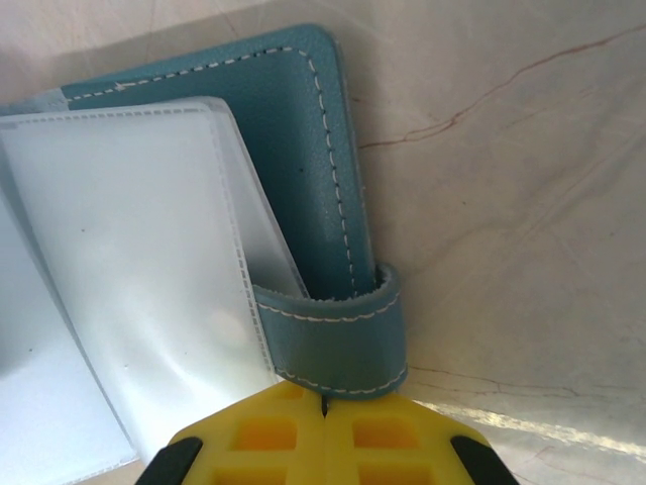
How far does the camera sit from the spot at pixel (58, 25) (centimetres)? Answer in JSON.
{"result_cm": 8.3}
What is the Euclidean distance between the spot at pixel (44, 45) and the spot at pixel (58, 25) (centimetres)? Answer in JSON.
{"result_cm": 0.7}
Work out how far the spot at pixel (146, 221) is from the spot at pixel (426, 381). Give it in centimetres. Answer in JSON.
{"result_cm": 6.6}
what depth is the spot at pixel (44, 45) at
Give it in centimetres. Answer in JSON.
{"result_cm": 8.7}
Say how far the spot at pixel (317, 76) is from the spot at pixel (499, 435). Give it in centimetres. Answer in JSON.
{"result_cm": 8.1}
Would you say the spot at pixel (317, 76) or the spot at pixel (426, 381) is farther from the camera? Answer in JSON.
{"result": "spot at pixel (426, 381)"}
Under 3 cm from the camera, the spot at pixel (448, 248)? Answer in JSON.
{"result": false}
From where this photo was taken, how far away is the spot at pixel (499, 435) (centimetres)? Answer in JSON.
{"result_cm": 8.4}
